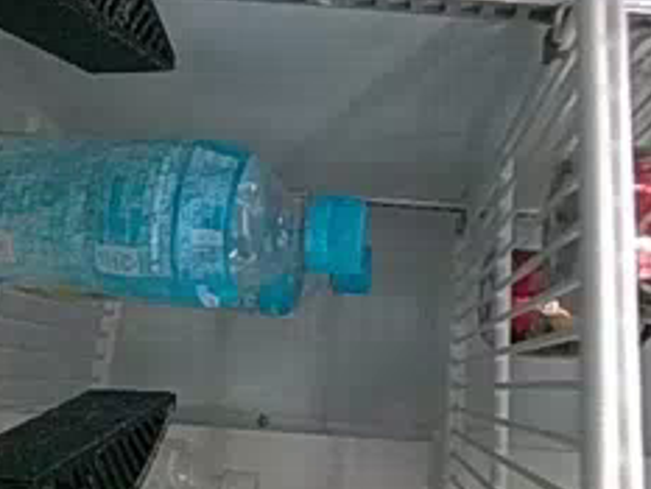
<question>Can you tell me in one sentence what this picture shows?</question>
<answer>A clear plastic bottle with a blue label and cap lies sideways across the view inside a pale grey space, between two black ridged gripper fingers, with a white wire rack and some red items on the right.</answer>
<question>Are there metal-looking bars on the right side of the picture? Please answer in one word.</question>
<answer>Yes</answer>
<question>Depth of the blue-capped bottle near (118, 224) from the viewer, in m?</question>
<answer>0.222 m.</answer>
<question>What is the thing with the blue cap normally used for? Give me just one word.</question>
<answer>Drinking</answer>
